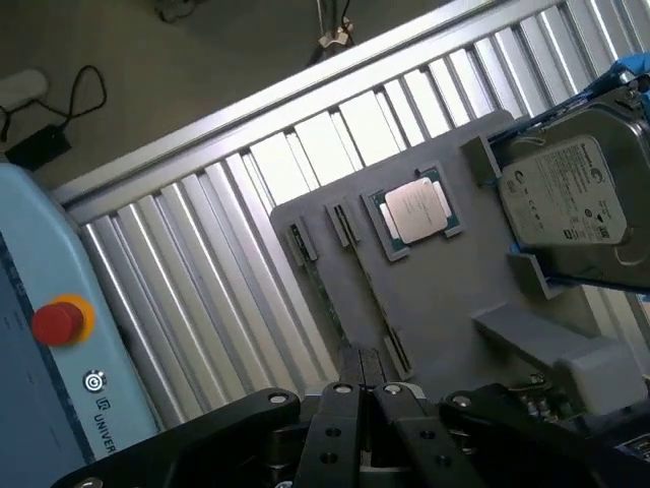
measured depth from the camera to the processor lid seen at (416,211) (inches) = 12
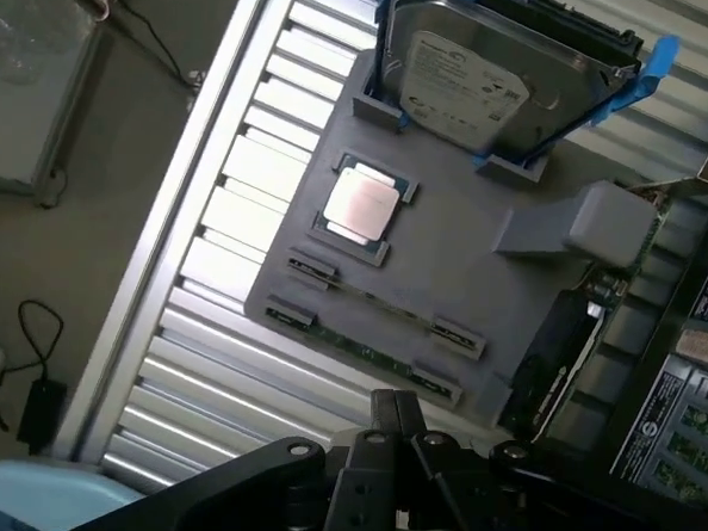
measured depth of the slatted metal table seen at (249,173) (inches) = 13
